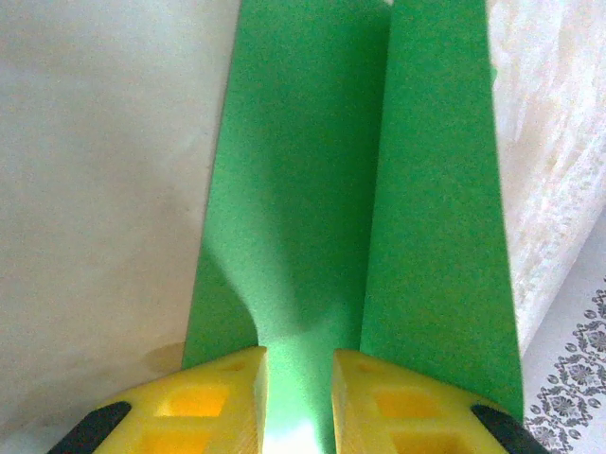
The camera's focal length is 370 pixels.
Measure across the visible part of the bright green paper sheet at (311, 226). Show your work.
Real size ≈ 5.0 cm
Edges: (204, 226), (502, 226)
Apparent size = 502 − 204 = 298 px
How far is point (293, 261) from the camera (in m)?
0.082
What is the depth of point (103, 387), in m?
0.065
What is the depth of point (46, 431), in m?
0.061
